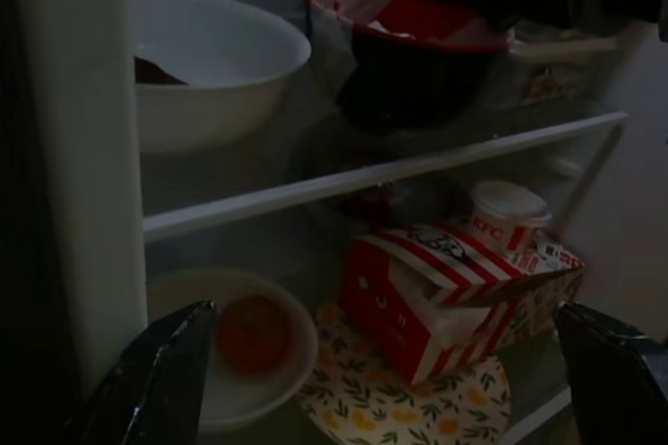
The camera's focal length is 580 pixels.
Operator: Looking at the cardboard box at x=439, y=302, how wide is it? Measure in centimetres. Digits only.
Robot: 10.0
